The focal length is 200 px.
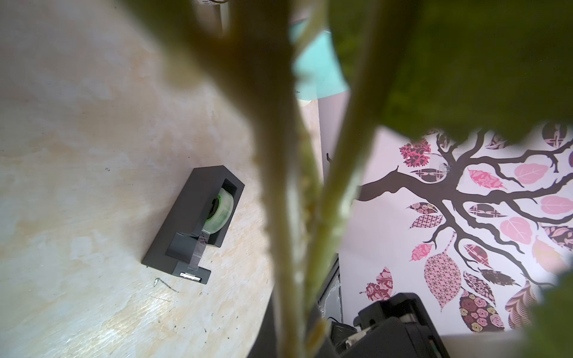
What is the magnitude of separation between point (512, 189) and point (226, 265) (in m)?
0.698

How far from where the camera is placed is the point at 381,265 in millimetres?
683

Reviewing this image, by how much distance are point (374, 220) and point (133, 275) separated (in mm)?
661

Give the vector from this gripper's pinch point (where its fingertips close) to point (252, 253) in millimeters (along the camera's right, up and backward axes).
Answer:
(-63, -85, -260)

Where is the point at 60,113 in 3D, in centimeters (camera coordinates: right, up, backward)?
(-18.5, 4.4, -16.2)

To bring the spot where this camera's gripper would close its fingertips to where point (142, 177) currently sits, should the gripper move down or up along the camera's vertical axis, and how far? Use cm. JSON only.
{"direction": "up", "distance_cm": 4.5}

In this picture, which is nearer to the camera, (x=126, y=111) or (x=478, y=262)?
(x=126, y=111)

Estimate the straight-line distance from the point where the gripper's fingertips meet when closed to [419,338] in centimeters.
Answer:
9.6

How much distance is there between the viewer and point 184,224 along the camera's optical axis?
0.209m

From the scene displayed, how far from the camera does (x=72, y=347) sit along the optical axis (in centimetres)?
16.2

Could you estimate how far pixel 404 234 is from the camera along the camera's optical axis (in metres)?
0.638

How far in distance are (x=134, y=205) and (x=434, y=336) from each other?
27.2cm

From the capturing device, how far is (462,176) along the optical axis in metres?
0.555

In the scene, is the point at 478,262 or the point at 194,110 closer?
the point at 194,110

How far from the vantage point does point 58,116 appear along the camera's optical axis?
16.1 cm

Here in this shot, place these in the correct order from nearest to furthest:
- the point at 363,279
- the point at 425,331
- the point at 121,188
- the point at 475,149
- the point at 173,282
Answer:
the point at 425,331 < the point at 121,188 < the point at 173,282 < the point at 475,149 < the point at 363,279

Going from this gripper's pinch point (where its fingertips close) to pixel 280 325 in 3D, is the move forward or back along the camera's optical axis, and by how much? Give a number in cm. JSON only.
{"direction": "back", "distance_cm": 2.9}

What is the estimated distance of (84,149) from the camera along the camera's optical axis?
173mm

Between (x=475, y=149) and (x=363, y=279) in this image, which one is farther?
(x=363, y=279)

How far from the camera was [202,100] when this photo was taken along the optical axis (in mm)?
280

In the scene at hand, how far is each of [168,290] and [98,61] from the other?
23.1 cm

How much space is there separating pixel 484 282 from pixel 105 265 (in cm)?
82.0

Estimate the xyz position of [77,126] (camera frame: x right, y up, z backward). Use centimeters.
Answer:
(-18.0, 3.6, -17.0)

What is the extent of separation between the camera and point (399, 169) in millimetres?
632

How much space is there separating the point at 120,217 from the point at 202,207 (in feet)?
0.242

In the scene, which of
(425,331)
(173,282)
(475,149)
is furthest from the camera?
(475,149)

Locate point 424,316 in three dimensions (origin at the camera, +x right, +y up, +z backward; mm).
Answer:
(96, -95, -140)
